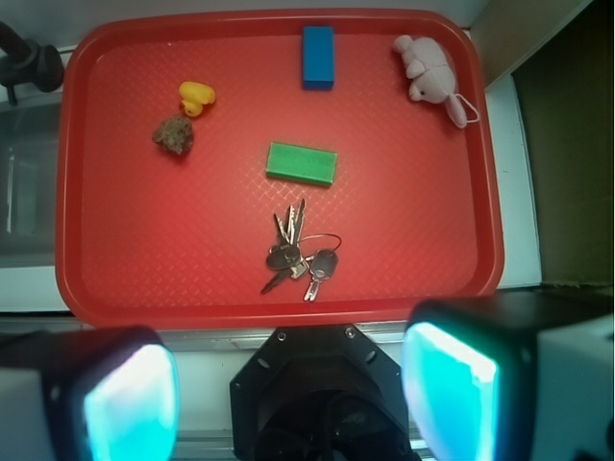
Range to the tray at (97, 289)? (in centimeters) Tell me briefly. The camera is separated from the tray at (97, 289) by 28.3 centimeters.
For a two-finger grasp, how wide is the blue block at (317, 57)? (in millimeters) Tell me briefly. In reality, the blue block at (317, 57) is 30 millimeters wide.
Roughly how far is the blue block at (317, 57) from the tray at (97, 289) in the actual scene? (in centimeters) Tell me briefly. Going straight from the blue block at (317, 57) to the tray at (97, 289) covers 30.1 centimeters.
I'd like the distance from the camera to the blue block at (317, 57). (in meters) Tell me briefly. The blue block at (317, 57) is at a depth of 0.298 meters.
